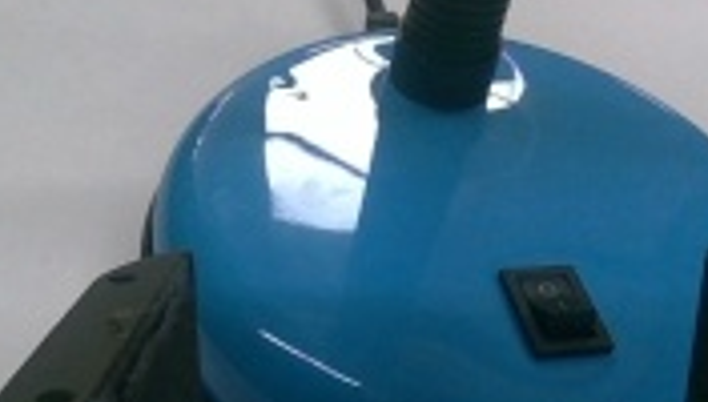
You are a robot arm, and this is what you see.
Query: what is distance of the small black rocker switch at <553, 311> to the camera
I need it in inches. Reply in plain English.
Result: Relative to the camera, the small black rocker switch at <553, 311> sits at a depth of 6.3 inches.
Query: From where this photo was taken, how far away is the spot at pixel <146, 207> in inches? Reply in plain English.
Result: By my estimate, the spot at pixel <146, 207> is 8.2 inches from the camera.
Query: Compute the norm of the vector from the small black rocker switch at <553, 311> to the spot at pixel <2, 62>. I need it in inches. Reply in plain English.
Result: The Euclidean distance from the small black rocker switch at <553, 311> to the spot at pixel <2, 62> measures 6.6 inches.
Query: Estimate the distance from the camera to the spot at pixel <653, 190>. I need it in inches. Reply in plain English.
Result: The distance between the lens and the spot at pixel <653, 190> is 7.7 inches.
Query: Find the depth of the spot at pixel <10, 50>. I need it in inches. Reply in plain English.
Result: The spot at pixel <10, 50> is at a depth of 9.8 inches.
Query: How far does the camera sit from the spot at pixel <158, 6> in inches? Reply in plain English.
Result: The spot at pixel <158, 6> sits 10.9 inches from the camera.
